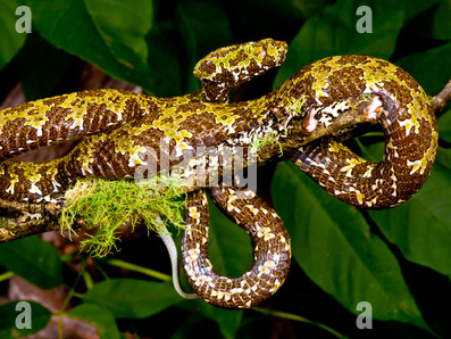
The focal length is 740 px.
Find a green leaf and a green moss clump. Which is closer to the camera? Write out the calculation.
Green leaf: pixel (341, 249), depth ≈ 45.8 cm
Green moss clump: pixel (119, 208), depth ≈ 36.4 cm
Depths: 36.4 < 45.8
Answer: green moss clump
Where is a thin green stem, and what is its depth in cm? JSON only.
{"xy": [301, 320], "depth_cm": 52.9}
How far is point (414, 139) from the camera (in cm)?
32.2
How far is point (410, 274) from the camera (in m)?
0.536
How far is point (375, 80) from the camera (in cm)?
32.6
